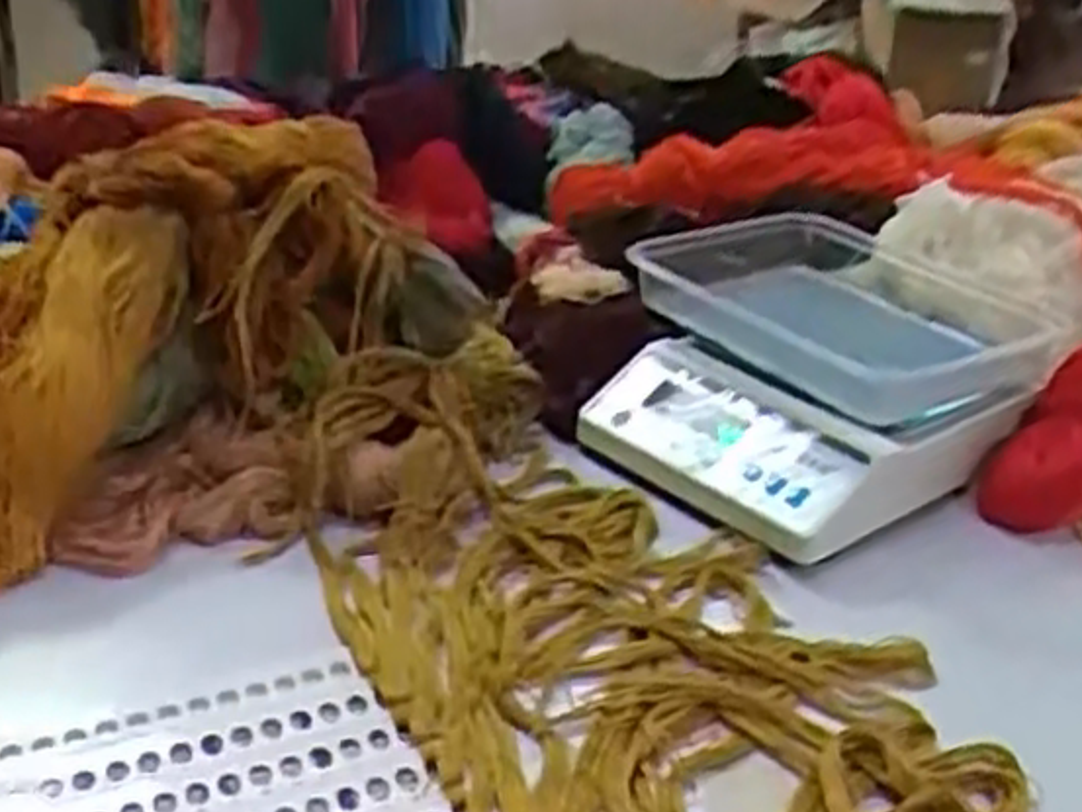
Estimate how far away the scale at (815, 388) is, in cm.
83.8
